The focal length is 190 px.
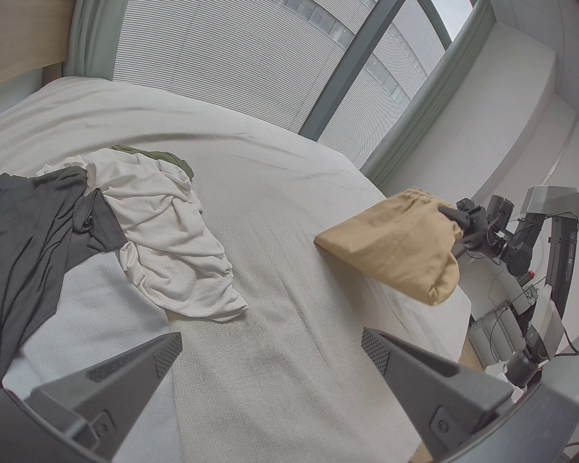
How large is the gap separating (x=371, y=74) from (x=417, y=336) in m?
1.63

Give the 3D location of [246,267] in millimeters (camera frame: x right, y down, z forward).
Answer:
(-64, 53, 280)

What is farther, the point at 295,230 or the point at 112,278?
the point at 295,230

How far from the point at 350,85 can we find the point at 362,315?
1470 millimetres

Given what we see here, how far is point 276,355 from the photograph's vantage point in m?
0.21

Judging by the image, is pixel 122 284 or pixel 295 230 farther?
pixel 295 230

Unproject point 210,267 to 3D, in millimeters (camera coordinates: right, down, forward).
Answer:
(-97, 44, 222)

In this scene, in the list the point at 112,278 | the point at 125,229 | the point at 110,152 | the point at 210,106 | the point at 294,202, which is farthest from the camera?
the point at 210,106

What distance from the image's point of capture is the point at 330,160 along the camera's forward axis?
111.3 centimetres

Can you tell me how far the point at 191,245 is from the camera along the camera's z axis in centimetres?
22.1

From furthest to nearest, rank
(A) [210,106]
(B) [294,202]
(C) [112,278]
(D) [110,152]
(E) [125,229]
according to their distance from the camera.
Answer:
(A) [210,106], (B) [294,202], (D) [110,152], (E) [125,229], (C) [112,278]

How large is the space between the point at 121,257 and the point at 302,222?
35.7 cm

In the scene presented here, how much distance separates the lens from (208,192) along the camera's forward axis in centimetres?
34.8

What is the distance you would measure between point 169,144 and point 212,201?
0.22 metres

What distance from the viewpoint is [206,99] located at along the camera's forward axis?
94.9 cm

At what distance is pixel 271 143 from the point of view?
0.76 m

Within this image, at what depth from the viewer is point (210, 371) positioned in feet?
0.52

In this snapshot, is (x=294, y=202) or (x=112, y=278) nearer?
(x=112, y=278)

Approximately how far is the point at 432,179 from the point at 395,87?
37.06 inches

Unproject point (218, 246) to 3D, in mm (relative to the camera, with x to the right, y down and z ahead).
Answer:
(-101, 21, 260)

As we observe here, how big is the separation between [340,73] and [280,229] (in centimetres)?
140.4

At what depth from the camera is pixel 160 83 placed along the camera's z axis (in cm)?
75.2

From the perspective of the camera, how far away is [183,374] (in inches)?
5.60
